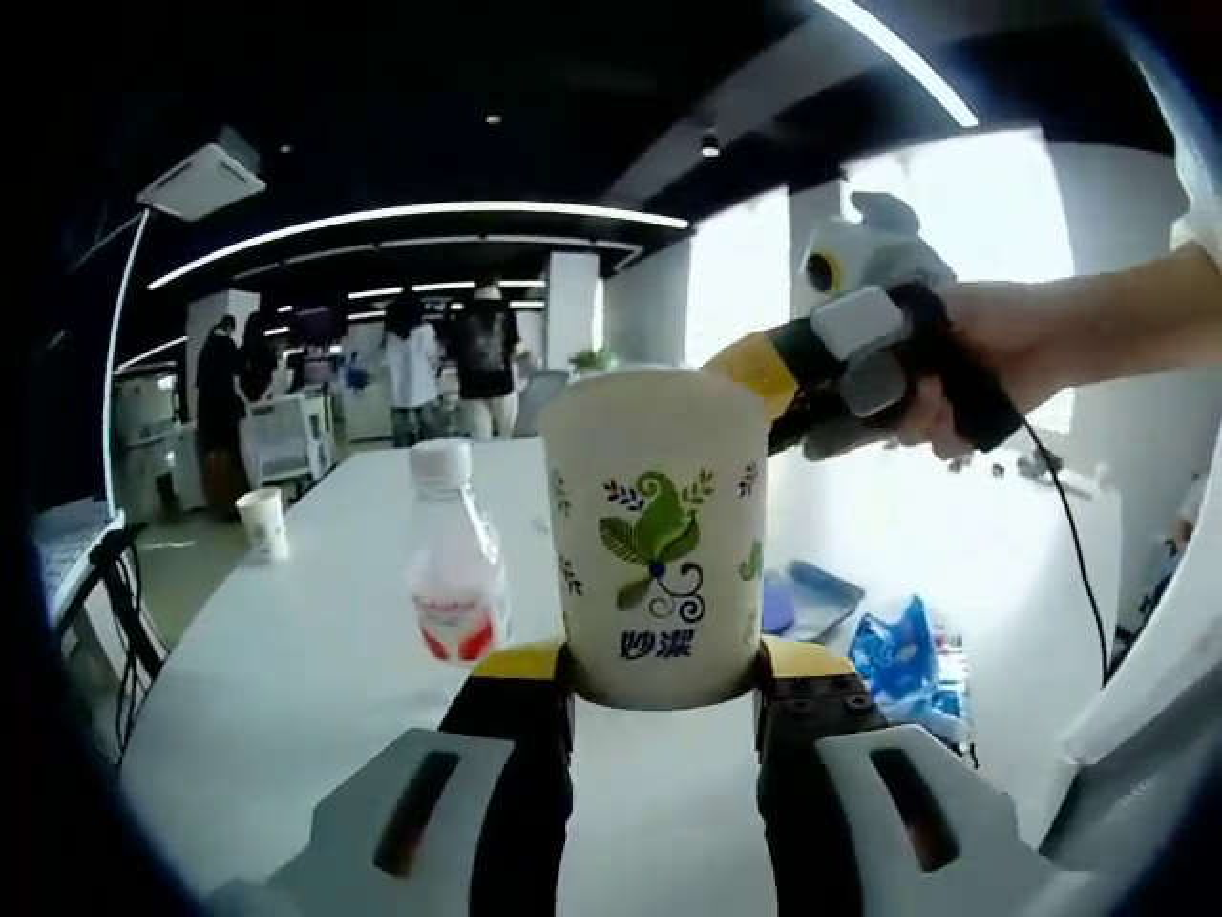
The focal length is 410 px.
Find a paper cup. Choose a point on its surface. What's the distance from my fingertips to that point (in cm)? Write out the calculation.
Where the fingertips would meet: pixel (641, 628), depth ~ 12.4 cm
Paper cup: pixel (655, 449), depth ~ 8.1 cm
Ahead = object depth - fingertip depth = 8.1 - 12.4 = -4.3 cm
Right of the fingertips ~ 0.4 cm
Down from the fingertips ~ -5.5 cm
Total distance = sqrt(ahead**2 + right**2 + down**2) = sqrt((-4.3)**2 + 0.4**2 + (-5.5)**2) = 7.0 cm
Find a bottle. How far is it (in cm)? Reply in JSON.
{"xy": [455, 568], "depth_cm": 17.6}
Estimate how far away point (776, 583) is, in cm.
38.2
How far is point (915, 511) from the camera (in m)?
0.59
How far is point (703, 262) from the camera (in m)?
4.08
